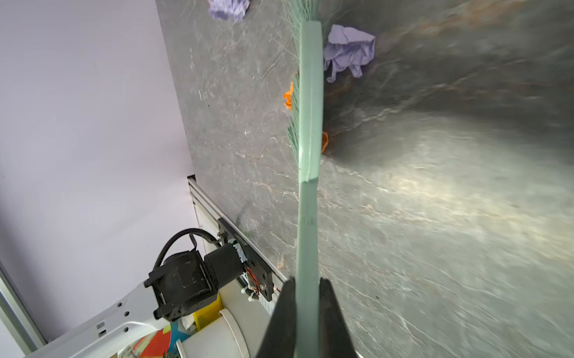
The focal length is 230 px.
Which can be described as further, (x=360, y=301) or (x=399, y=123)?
(x=360, y=301)

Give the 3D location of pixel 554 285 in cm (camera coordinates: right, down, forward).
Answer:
(12.9, 4.8, 10.7)

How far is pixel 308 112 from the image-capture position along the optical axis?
0.318ft

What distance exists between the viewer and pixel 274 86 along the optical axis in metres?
0.237

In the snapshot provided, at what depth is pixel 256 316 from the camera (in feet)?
1.787

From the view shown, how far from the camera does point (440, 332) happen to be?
16.9cm

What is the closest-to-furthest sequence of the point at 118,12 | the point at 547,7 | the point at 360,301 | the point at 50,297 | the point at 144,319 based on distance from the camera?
the point at 547,7 → the point at 360,301 → the point at 144,319 → the point at 118,12 → the point at 50,297

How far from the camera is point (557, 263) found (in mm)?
103

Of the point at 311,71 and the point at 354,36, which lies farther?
the point at 354,36

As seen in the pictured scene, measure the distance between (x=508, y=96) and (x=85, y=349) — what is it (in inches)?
19.31

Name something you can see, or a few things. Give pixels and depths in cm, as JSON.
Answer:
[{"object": "mint-green plastic hand brush", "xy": [311, 85], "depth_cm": 9.5}]

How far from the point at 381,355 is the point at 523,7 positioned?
272 millimetres

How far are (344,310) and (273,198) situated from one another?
0.484 feet

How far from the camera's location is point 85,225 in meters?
0.604

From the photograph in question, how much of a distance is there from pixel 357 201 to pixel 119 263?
2.330ft

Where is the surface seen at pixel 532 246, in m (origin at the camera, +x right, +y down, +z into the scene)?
(0.121, 0.031, 0.109)

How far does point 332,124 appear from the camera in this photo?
18.9 centimetres

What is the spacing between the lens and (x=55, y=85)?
1.631 feet
